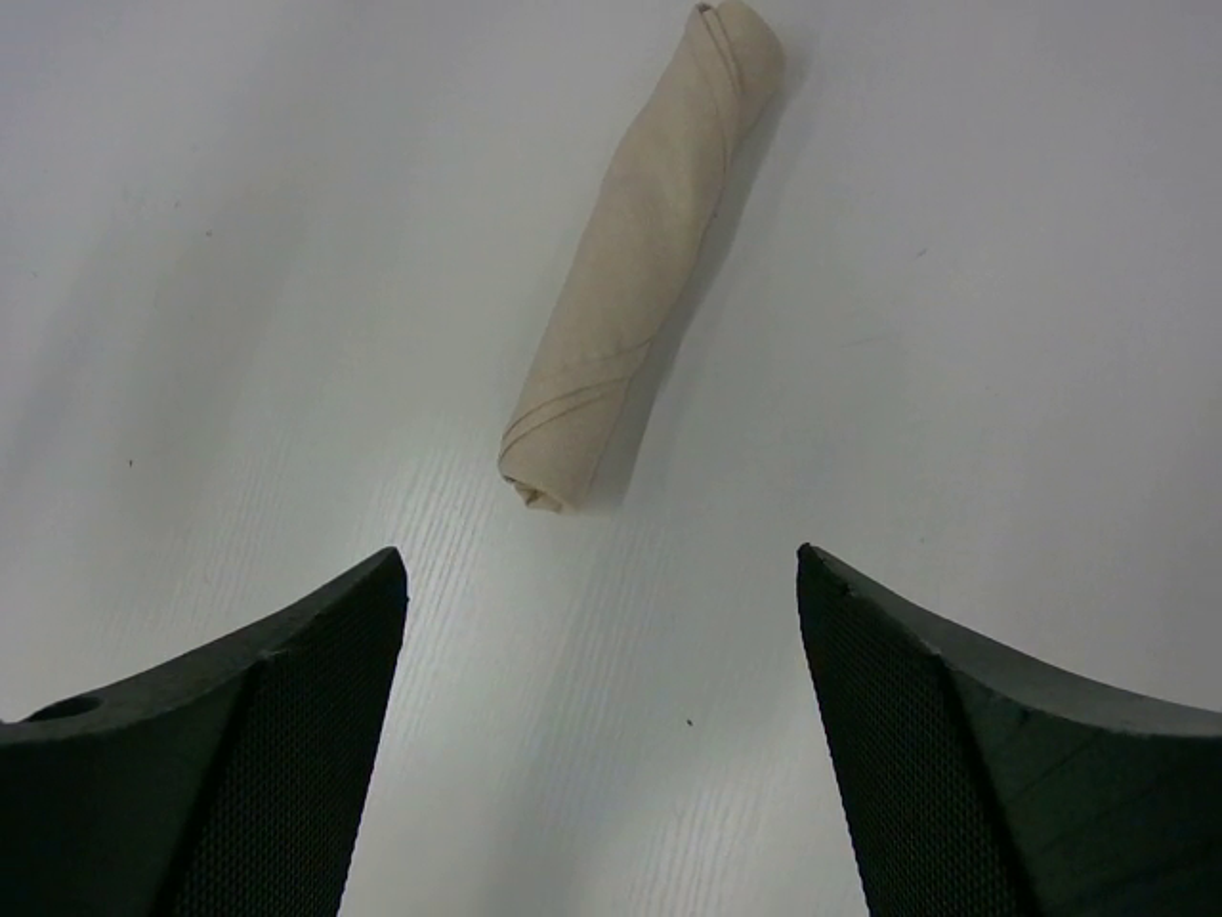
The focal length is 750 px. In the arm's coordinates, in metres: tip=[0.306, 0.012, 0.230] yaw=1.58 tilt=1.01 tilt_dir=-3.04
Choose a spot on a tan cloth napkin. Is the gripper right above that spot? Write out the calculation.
Tan cloth napkin: at (663, 182)
Going straight down, the gripper lands at: (669, 565)
Error right in the image: about 0.004 m
Error up in the image: about 0.177 m
Image right, in the arm's axes = (cos(yaw), sin(yaw)) = (cos(1.58), sin(1.58)) = (-0.009, 1.000)
Image up, in the arm's axes = (-sin(yaw), cos(yaw)) = (-1.000, -0.009)
Move = error right * image right + error up * image up = 0.004 * (-0.009, 1.000) + 0.177 * (-1.000, -0.009) = (-0.177, 0.002) m
Goal = tip + move = (0.306, 0.012) + (-0.177, 0.002) = (0.129, 0.014) m
Distance to move = sqrt((-0.177)^2 + 0.002^2) = 0.177 m
Lined up (within 0.02 m)? 0.177 >= 0.02, so no
